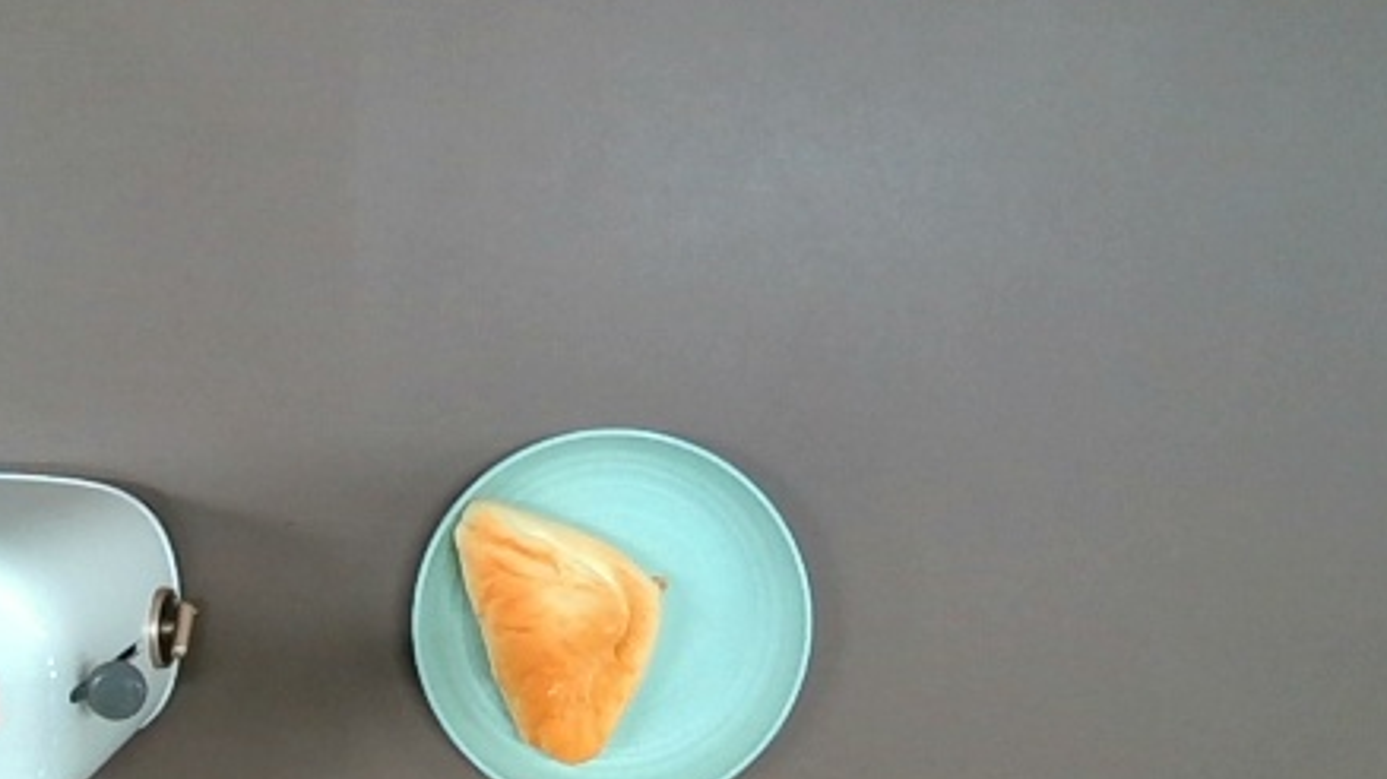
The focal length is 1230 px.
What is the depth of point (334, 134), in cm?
60.2
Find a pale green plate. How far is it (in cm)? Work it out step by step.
Position in the image: (644, 492)
Edge pixels: (413, 623), (809, 623)
Size in the image = 809 - 413 = 396 px
Actual size: about 19.9 cm
Distance from the camera = focal length * actual size / size in the image = 1230 * 19.9 / 396 = 61.8 cm
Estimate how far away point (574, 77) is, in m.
0.60
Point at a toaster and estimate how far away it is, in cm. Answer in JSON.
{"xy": [23, 590], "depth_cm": 47.8}
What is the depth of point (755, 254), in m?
0.61
